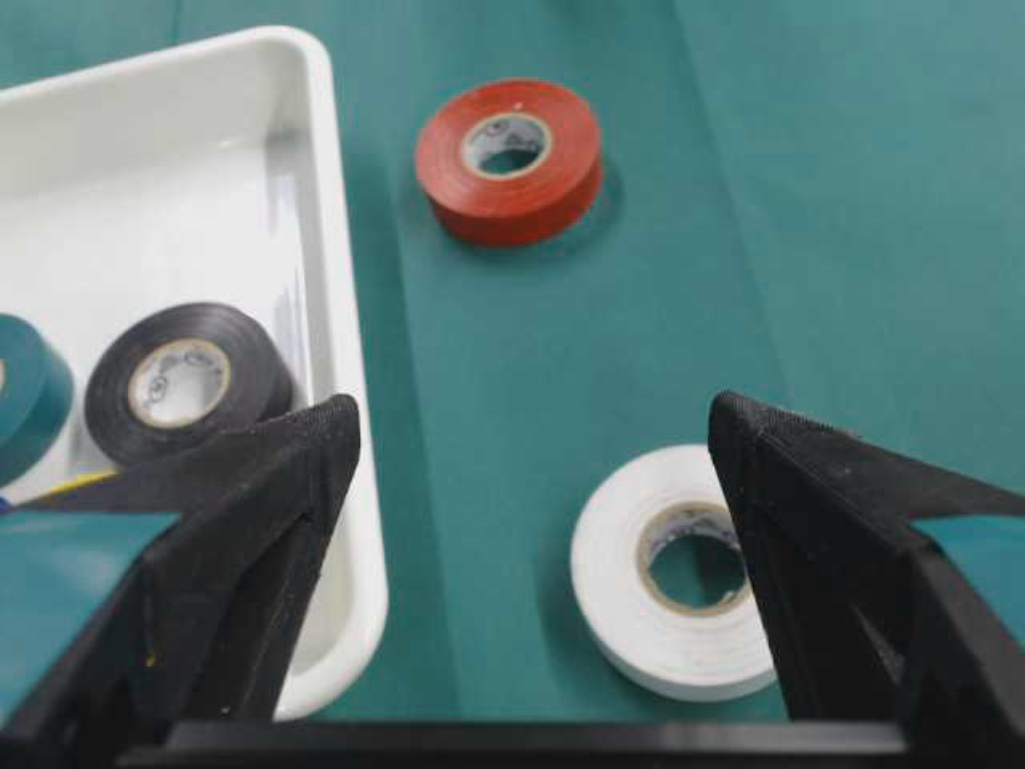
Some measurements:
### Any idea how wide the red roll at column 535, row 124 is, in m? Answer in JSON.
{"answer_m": 0.073}

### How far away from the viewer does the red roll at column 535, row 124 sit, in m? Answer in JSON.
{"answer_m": 0.411}

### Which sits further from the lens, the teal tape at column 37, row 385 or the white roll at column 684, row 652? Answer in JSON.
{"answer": "teal tape"}

